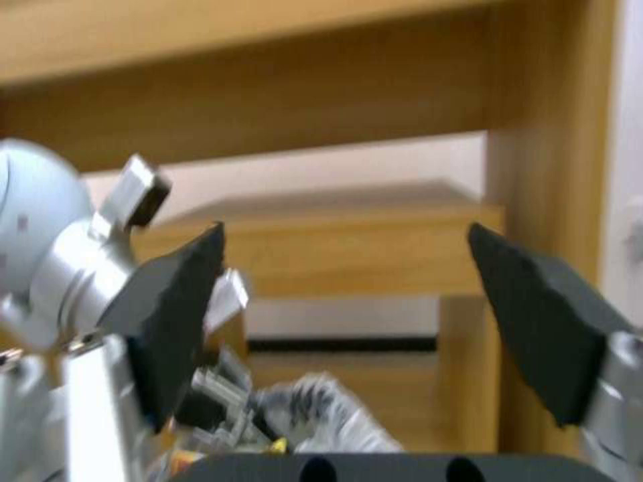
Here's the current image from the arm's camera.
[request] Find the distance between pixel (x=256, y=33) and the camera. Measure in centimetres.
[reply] around 37.4 centimetres
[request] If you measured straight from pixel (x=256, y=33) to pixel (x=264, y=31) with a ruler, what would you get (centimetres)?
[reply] around 1.2 centimetres
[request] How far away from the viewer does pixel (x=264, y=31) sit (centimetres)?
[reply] around 36.9 centimetres
